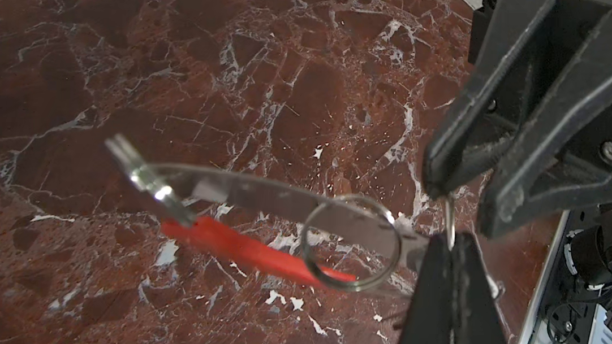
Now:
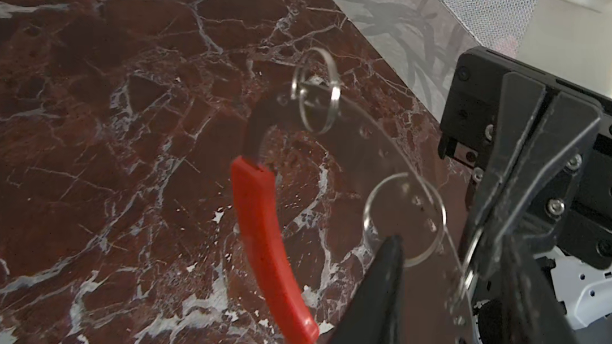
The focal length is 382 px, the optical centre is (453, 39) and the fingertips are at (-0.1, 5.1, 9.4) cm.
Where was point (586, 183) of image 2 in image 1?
out of view
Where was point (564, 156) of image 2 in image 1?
[609, 89]
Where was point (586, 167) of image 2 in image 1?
out of view
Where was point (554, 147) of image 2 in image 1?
[593, 78]
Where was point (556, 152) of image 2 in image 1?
[596, 85]
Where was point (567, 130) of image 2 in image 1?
out of view
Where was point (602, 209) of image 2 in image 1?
out of view
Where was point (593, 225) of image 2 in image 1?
out of view
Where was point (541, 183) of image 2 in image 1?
[573, 124]
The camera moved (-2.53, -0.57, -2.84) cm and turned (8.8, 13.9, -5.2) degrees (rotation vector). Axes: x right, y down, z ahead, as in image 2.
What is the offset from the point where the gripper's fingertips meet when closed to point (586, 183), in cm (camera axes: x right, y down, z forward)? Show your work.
In image 1: out of view, so can't triangulate
Depth by eye ≈ 18.0 cm
Right of the camera ≈ 6.3 cm
Down from the camera ≈ 6.4 cm
From the fingertips = (right, down, depth) - fingertips = (6.3, 6.4, 18.0) - (-0.1, 5.1, 9.4) = (6.4, 1.3, 8.6) cm
Between the fingers? no
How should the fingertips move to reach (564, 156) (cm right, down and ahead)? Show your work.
In image 1: (609, 89)
Lens distortion: small
Corrected for the turn = (609, 89) rotated by (-8.8, -13.9, 5.2) degrees = (505, 155)
Disparity in x = 505 - 564 = -59 px
Pixels from centre = 505 - 453 = 52 px
Depth = (focal length * move right - pixels from centre * move ahead) / disparity = (382 * (-2.53) - 52 * (-2.84)) / (-59) = (-966.46 - (-147.68)) / (-59) = -818.78 / (-59) = 13.9 cm
Right of the camera ≈ 4.1 cm
Down from the camera ≈ 4.0 cm
From the fingertips = (right, down, depth) - fingertips = (4.1, 4.0, 13.9) - (-0.1, 5.1, 9.4) = (4.2, -1.1, 4.5) cm
Between the fingers? no
